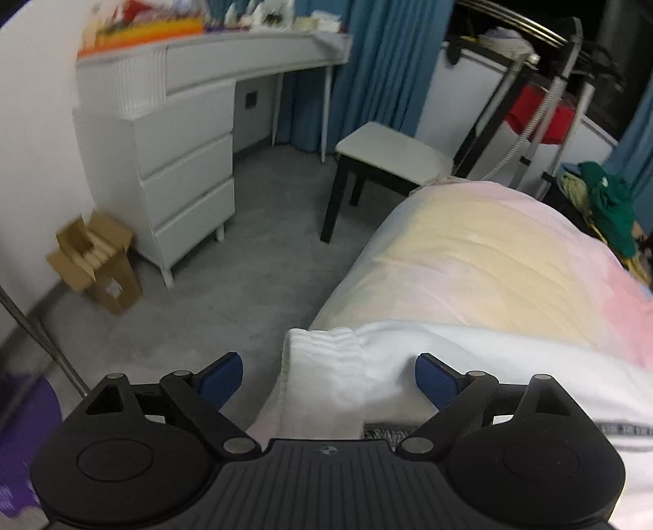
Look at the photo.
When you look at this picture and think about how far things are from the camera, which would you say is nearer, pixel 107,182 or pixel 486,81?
pixel 107,182
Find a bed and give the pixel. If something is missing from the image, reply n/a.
489,253
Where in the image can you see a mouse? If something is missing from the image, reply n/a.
n/a
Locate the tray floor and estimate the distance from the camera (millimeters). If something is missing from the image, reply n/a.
n/a
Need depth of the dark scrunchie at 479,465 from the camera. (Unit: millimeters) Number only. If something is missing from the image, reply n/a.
n/a
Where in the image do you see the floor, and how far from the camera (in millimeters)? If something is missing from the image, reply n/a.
244,265, 1123 mm
